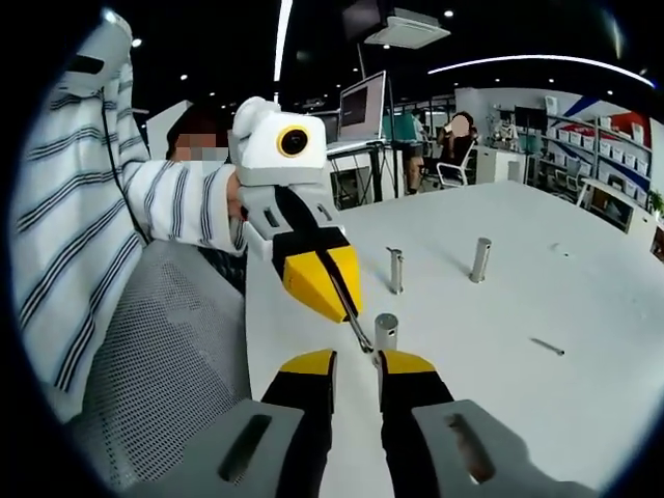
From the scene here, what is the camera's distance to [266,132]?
0.456 ft

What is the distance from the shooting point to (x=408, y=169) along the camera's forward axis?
228.7cm

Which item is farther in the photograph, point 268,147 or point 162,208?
point 162,208

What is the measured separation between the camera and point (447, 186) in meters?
2.12

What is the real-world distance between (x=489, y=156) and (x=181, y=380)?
3613mm

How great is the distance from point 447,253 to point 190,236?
389mm

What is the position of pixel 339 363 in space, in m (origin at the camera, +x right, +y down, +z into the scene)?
(-0.007, 0.113, 0.208)

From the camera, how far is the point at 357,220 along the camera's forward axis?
0.53m

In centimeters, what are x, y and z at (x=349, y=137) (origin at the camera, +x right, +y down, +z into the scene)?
(1.1, -44.9, 76.4)

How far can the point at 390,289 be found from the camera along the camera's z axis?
297 millimetres

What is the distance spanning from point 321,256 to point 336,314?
1.72 inches

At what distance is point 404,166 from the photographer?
7.554 ft

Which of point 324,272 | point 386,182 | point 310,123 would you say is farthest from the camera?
point 386,182

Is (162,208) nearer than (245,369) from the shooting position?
Yes

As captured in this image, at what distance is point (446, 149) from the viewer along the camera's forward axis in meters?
2.08

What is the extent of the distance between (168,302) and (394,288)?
0.28m

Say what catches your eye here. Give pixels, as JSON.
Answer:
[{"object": "cotter pin", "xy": [358, 330]}]

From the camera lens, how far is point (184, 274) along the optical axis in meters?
0.23
